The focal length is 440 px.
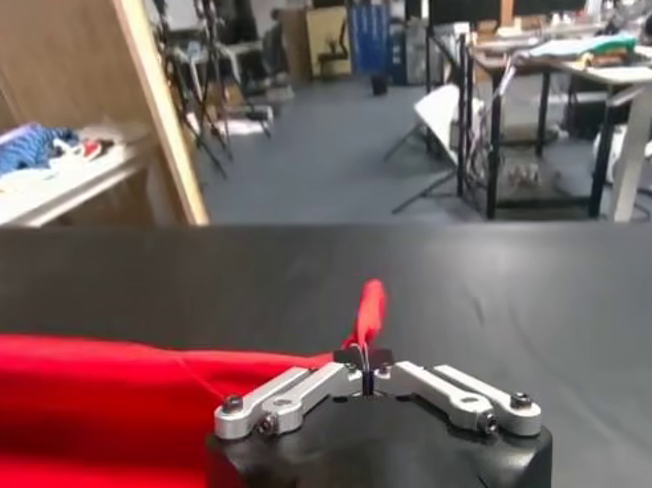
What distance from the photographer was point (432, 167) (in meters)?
3.07

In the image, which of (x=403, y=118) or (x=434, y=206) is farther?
(x=403, y=118)

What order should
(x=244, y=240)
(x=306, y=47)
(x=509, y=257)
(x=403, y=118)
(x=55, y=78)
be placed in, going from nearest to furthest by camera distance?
1. (x=509, y=257)
2. (x=244, y=240)
3. (x=55, y=78)
4. (x=403, y=118)
5. (x=306, y=47)

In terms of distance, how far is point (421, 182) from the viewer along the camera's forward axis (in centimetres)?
283.7

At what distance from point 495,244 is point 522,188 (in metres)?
2.26

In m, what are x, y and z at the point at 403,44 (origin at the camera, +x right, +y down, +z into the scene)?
(1.073, -2.766, 6.053)

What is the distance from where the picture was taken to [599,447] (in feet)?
0.81

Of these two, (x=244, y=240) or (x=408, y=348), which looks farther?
(x=244, y=240)

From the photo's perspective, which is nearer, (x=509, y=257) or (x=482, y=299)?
(x=482, y=299)

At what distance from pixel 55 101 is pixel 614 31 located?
2.63m

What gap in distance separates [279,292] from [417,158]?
3.03 meters

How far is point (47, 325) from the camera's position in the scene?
43.6 centimetres

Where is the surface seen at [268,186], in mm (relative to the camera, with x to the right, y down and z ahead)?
(-408, -414, 3177)

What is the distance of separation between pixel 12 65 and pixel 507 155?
2.81m

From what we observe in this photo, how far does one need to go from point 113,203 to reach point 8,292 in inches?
31.32

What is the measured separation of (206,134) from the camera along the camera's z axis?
4.48m

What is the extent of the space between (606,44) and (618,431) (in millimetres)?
1567

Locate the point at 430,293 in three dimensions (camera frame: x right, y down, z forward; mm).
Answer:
(96, 46, 397)

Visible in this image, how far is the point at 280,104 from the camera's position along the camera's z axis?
5.76 metres

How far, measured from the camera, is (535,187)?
8.179 ft

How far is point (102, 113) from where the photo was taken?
1437mm

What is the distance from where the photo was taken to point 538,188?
247.5 cm

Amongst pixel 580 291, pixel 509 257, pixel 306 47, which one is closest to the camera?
pixel 580 291
